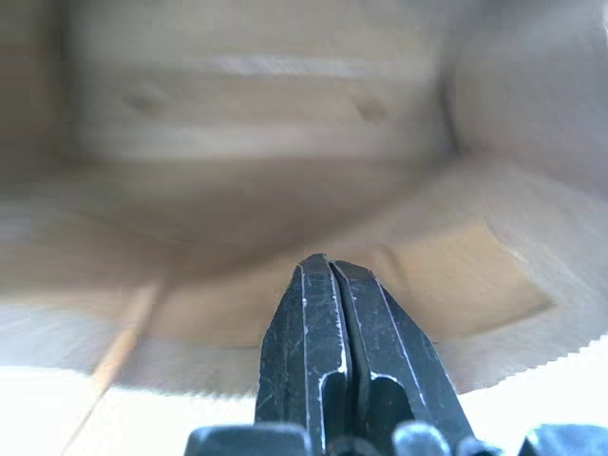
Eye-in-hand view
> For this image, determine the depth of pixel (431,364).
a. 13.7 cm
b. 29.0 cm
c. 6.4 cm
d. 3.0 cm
c
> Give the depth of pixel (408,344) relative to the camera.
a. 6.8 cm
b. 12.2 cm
a
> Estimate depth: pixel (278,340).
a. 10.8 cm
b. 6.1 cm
b
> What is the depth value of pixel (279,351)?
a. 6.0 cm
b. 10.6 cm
a
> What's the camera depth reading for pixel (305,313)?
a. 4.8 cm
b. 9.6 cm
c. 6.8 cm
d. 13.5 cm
c
